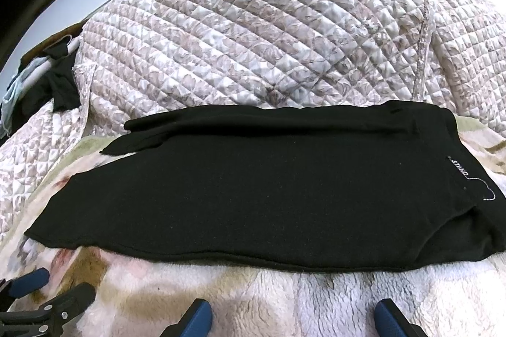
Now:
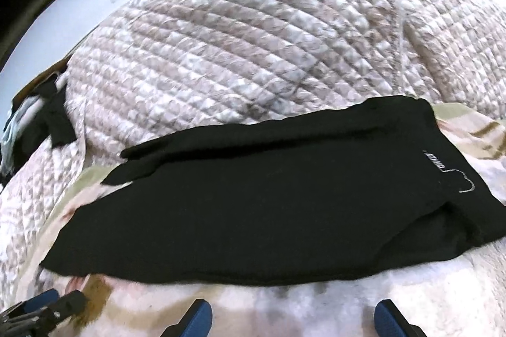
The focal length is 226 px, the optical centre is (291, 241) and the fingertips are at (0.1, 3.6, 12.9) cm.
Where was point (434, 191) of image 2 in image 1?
[460, 196]
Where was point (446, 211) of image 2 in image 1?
[471, 216]
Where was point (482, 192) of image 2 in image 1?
[502, 202]
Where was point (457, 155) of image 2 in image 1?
[477, 166]
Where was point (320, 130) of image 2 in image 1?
[341, 124]
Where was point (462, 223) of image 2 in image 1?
[486, 229]
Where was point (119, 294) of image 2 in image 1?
[117, 273]
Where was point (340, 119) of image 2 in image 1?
[360, 115]
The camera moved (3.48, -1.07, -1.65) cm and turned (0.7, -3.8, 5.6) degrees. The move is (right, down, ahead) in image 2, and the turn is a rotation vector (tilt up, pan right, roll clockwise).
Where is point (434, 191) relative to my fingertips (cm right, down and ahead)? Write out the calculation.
Same point in image 1: (460, 196)
Lens distortion: too large to triangulate
Depth by eye ≈ 16.3 cm
Right of the camera ≈ 12.4 cm
Down from the camera ≈ -4.3 cm
Offset = (right, down, depth) - fingertips = (12.4, -4.3, 16.3) - (0.1, 3.6, 12.9) = (12.3, -7.9, 3.4) cm
Is that point where the fingertips would close? no
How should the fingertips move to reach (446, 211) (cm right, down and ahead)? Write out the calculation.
Same point in image 1: (471, 216)
Lens distortion: too large to triangulate
Depth by eye ≈ 15.2 cm
Right of the camera ≈ 12.7 cm
Down from the camera ≈ -2.5 cm
Offset = (right, down, depth) - fingertips = (12.7, -2.5, 15.2) - (0.1, 3.6, 12.9) = (12.6, -6.1, 2.3) cm
Is that point where the fingertips would close? no
